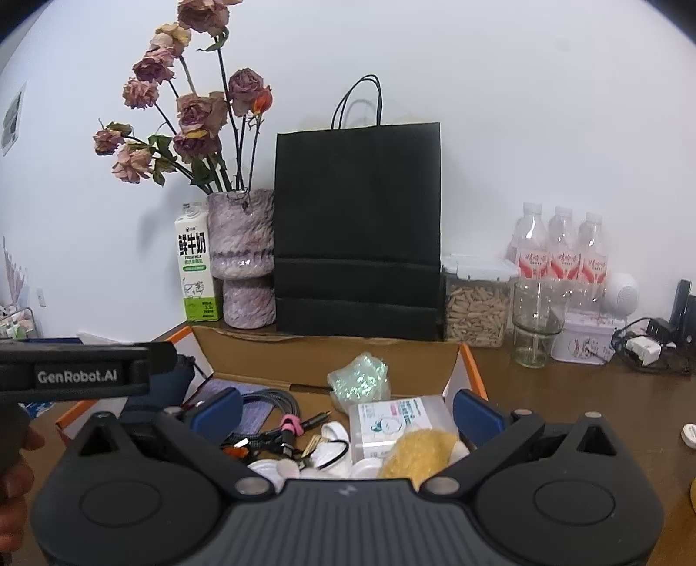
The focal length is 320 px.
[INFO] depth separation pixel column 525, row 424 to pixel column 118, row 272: 69 cm
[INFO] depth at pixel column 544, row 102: 40 cm
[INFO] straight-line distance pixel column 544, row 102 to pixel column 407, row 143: 30 cm
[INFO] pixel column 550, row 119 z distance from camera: 41 cm
